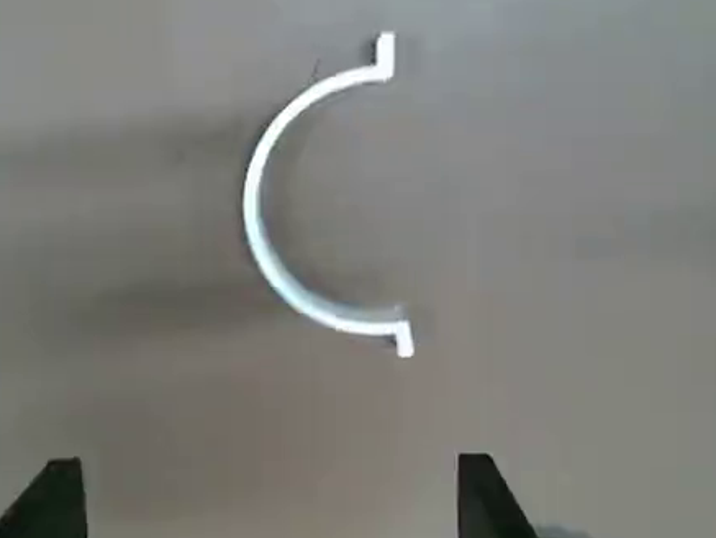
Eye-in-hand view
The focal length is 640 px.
Q1. In the left-right direction, how far is the large clamp at pixel (254, 205) from the fingers in mm? Leave out the unit. Positive means right.
A1. -26

Q2. what depth is the large clamp at pixel (254, 205) at
Give it in mm. Leave out the unit.
A2. 376

Q3. How much higher or lower than the tool line is the large clamp at pixel (254, 205), as seen by the wrist camera in mm? Leave out the unit. Count up as positive.
A3. 47

